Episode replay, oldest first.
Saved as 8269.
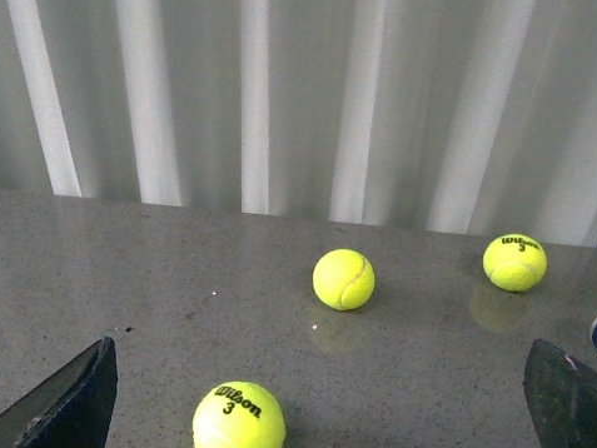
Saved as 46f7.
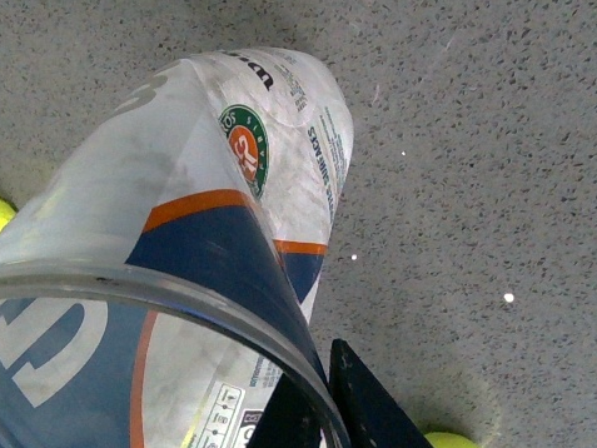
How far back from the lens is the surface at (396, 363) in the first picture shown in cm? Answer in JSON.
{"answer_cm": 48.2}
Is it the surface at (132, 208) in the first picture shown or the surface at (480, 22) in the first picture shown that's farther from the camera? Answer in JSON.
{"answer": "surface at (132, 208) in the first picture shown"}
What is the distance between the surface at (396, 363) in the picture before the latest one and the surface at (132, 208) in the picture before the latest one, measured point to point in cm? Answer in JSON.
{"answer_cm": 44.9}
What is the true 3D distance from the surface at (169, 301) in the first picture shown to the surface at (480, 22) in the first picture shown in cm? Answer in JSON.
{"answer_cm": 47.9}
